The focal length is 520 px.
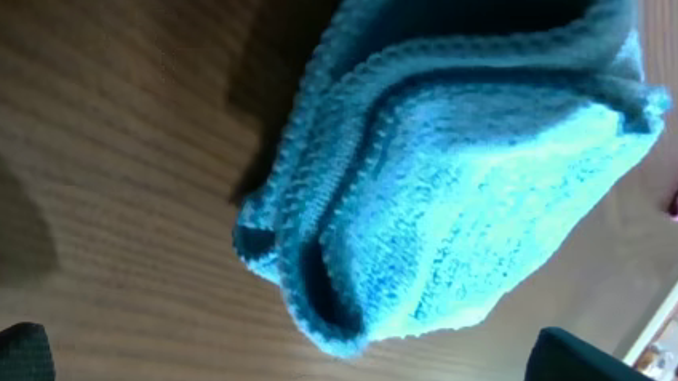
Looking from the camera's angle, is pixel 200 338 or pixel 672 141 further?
pixel 672 141

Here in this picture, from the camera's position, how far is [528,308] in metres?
0.398

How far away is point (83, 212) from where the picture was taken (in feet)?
0.343

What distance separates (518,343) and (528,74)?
1.264 ft

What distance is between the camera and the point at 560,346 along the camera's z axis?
90 mm

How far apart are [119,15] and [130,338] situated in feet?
0.276

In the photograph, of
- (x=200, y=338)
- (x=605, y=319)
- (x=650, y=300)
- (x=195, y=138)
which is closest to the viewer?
(x=195, y=138)

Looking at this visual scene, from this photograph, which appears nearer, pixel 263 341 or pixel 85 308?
pixel 85 308

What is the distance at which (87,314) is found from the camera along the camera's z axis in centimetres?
11.9

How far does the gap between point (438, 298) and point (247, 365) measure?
7.0 centimetres

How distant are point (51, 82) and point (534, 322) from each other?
42.4 cm

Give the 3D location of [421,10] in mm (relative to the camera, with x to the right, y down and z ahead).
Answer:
(15, -33, 96)

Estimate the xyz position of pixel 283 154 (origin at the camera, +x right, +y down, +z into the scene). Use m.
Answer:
(-0.011, -0.007, 0.097)

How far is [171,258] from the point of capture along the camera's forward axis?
129 mm

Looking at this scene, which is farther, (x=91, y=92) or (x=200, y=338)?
(x=200, y=338)

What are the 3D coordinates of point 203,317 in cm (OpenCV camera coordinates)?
(-3.9, 3.7, 14.9)

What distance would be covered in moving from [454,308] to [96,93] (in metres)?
0.122

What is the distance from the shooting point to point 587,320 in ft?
1.971

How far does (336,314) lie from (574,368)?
0.139 ft

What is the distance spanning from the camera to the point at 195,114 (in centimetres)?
11.2

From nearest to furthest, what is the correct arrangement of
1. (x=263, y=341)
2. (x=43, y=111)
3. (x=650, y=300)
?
(x=43, y=111) → (x=263, y=341) → (x=650, y=300)

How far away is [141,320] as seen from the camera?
132 millimetres

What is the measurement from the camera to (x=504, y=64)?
0.294 feet
